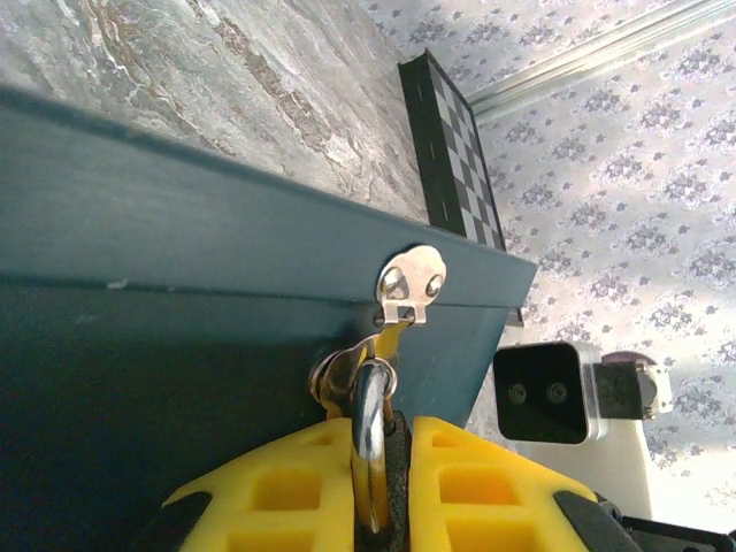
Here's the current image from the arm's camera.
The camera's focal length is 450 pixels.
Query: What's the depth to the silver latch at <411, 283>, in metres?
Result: about 0.09m
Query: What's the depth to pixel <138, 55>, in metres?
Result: about 0.23m
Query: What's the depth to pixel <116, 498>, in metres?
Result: about 0.06m
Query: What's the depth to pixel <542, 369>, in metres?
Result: about 0.19m
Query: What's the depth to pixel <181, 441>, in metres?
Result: about 0.06m
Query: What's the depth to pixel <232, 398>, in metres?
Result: about 0.07m
